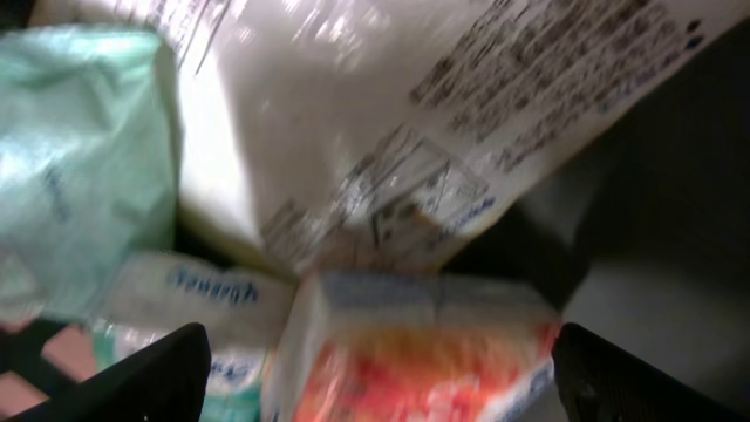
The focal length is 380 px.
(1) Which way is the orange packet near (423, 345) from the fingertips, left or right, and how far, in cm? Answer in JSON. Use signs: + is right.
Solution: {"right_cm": 1.1}
